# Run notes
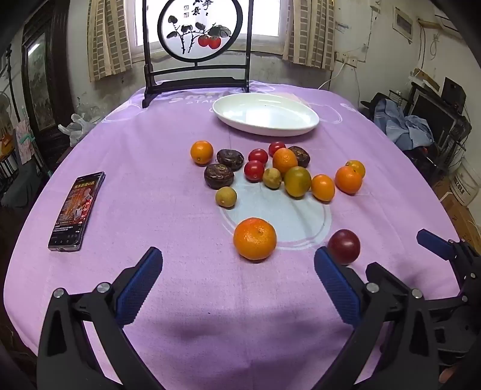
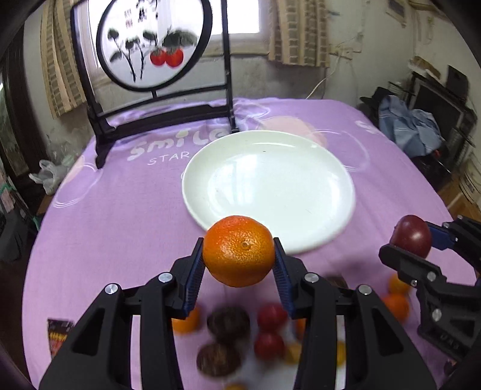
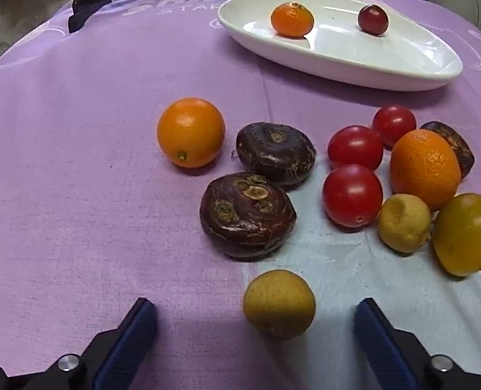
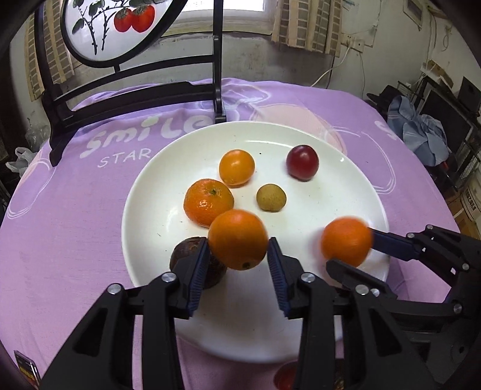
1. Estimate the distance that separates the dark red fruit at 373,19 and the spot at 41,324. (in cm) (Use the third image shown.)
About 40.8 centimeters apart.
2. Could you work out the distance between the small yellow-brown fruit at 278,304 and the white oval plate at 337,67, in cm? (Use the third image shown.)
Approximately 16.4 centimeters.
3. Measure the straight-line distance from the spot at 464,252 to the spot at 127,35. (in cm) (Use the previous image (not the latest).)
They're about 37.6 centimeters apart.
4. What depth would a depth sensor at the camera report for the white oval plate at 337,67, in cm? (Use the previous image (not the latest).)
Looks like 18.6 centimeters.
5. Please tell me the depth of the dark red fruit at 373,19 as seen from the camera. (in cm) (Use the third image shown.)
Roughly 28.5 centimeters from the viewpoint.
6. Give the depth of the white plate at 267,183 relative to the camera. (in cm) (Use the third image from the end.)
About 28.8 centimeters from the camera.
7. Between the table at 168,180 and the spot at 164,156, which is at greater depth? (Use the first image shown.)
The spot at 164,156 is further away.
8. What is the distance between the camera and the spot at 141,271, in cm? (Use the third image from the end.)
I'd say 19.9 centimeters.
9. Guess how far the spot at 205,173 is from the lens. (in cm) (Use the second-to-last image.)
It's 16.2 centimeters away.
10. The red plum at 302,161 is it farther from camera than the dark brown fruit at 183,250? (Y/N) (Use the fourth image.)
Y
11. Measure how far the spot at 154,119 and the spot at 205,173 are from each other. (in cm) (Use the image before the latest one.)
That's roughly 6.4 centimeters.
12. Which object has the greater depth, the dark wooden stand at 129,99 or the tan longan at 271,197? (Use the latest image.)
The dark wooden stand, by depth.
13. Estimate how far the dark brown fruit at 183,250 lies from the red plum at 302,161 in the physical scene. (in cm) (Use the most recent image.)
About 14.6 centimeters.
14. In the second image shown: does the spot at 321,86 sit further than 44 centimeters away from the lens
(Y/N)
Y
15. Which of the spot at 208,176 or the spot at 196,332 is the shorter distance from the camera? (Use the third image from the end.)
Closer: the spot at 196,332
